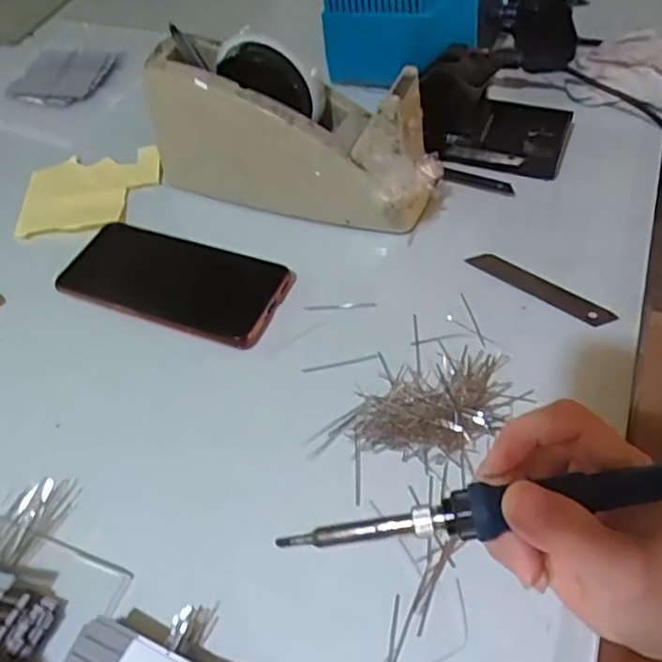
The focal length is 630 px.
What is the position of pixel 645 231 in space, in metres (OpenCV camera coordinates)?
(0.226, -0.072, 0.453)

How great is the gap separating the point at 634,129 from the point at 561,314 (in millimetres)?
220

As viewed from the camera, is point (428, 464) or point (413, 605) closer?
point (413, 605)

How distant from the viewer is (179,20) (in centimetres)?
88.0

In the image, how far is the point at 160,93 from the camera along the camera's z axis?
46.5 cm

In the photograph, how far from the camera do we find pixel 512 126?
542mm

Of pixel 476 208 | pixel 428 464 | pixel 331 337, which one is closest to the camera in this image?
pixel 428 464

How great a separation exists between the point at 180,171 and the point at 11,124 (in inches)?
9.08

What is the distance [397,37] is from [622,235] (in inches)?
10.71

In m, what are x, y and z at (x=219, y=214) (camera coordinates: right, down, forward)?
(-0.089, -0.093, 0.503)

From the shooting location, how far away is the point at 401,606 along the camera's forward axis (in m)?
0.310

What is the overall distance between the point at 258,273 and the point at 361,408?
0.133m

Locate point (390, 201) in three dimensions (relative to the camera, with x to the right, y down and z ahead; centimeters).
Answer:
(4.1, -8.9, 43.1)

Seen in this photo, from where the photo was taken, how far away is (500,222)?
466mm

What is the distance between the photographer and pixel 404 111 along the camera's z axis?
0.425 meters

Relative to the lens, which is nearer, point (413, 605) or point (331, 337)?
point (413, 605)

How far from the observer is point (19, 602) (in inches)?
12.13

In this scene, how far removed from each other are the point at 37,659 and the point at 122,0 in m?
0.839

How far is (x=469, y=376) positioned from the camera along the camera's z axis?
387mm

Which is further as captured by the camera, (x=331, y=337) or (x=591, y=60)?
(x=591, y=60)

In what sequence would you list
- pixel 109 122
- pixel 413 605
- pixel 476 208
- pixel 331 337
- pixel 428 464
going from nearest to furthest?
pixel 413 605, pixel 428 464, pixel 331 337, pixel 476 208, pixel 109 122

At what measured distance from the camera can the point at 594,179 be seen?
0.496 m

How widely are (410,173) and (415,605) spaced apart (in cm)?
26.8
